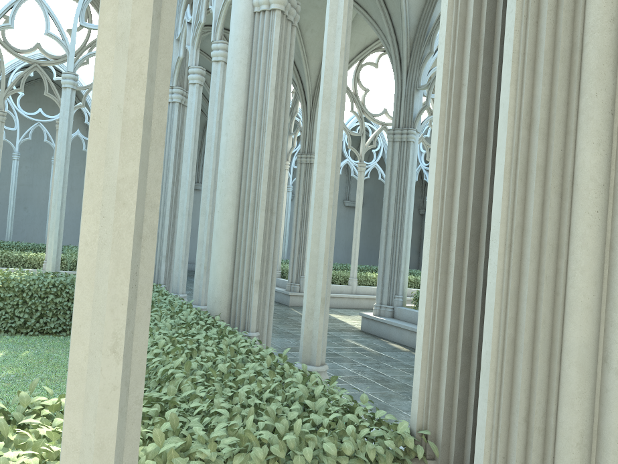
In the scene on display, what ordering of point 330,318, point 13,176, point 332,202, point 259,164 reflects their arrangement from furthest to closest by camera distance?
point 13,176
point 330,318
point 259,164
point 332,202

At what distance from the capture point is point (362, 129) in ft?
55.3

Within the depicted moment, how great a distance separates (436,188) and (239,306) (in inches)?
133

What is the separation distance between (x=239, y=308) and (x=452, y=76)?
3.56 metres

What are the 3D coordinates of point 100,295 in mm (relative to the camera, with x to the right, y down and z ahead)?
(-545, 166, 1544)

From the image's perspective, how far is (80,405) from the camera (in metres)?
1.56

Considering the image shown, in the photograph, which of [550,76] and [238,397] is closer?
[550,76]

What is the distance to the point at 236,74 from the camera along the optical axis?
222 inches

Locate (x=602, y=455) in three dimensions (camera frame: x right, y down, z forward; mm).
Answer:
(993, 755, 2030)

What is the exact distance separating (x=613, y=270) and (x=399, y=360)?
7.30m

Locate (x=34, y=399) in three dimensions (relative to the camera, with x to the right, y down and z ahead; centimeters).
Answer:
(-112, 69, 241)

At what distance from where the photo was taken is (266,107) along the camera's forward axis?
5546 millimetres

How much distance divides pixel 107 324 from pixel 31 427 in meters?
1.08

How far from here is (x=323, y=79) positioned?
4.27 m

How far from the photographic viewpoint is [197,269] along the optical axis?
286 inches

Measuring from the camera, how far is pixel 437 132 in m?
2.54

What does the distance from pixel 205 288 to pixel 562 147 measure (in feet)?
18.6

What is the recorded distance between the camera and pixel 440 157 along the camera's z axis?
2533 millimetres

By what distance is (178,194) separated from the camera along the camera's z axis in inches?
393

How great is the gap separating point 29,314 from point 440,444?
7.38 m

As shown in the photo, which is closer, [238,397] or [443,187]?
[443,187]

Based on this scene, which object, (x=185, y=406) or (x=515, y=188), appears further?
(x=185, y=406)

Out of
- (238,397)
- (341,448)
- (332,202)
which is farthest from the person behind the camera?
(332,202)
